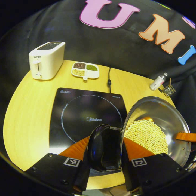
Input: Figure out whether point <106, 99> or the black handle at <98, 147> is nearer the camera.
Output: the black handle at <98, 147>
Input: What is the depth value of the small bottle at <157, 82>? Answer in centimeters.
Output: 51cm
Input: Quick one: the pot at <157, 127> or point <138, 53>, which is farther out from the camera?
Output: point <138, 53>
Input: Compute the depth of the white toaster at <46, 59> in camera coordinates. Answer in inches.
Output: 10in
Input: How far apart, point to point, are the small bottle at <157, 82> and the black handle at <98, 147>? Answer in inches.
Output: 25in
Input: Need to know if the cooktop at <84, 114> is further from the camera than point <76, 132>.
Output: yes
